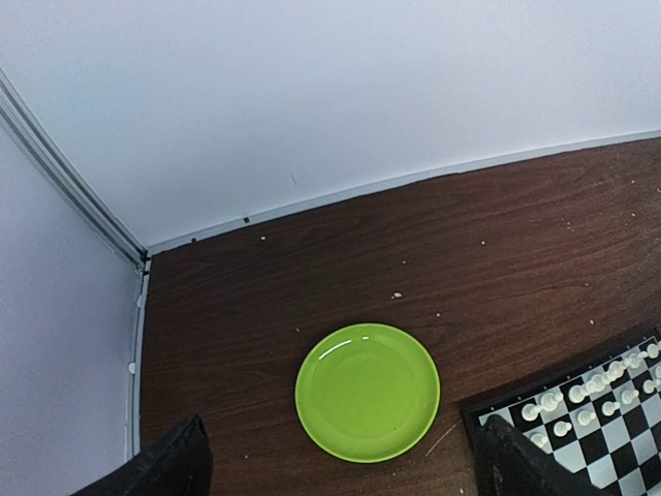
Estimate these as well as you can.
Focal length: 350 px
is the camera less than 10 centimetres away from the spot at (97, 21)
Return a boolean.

false

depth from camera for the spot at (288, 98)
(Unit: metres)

The depth is 0.405 metres.

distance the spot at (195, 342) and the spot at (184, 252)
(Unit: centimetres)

I get 16.5 centimetres.

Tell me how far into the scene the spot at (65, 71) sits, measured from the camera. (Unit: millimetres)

The spot at (65, 71) sits about 292 millimetres away.

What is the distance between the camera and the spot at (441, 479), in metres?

Estimated at 0.290 metres.

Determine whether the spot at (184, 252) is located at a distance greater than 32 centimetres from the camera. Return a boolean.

true

